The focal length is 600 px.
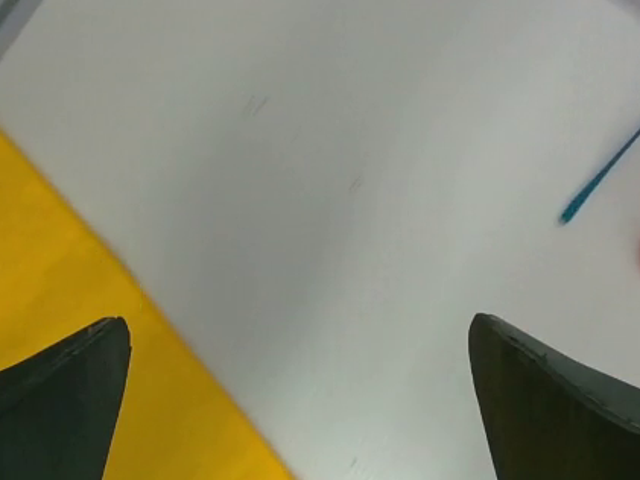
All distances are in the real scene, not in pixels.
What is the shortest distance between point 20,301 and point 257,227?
16.6 centimetres

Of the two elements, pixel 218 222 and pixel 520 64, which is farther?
pixel 520 64

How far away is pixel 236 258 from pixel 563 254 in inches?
9.86

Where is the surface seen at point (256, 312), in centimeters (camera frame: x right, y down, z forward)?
(-4.5, 5.0, 41.2)

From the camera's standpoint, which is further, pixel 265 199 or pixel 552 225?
pixel 552 225

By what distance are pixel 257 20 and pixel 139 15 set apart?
85mm

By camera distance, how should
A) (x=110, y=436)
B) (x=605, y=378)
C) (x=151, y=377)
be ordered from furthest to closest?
(x=151, y=377)
(x=110, y=436)
(x=605, y=378)

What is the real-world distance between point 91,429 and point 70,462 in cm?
1.1

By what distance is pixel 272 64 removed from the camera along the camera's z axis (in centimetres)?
43.5

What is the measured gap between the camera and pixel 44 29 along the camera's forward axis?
0.41 meters

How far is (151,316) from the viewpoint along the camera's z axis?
0.40 meters

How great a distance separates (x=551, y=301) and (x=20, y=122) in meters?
0.41

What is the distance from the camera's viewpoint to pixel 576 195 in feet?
1.55

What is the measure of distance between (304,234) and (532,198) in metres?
0.18

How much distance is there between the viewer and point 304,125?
1.424 ft

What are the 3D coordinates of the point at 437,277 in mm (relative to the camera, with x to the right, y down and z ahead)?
(86, 27, 441)

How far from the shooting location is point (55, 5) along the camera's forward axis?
409mm

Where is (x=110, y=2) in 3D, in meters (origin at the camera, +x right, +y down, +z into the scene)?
(-0.149, -0.169, 0.417)

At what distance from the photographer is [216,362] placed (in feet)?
1.32

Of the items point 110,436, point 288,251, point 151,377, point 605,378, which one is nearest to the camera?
point 605,378

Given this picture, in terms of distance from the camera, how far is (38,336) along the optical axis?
382 mm

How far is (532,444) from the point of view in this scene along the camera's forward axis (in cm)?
11.0
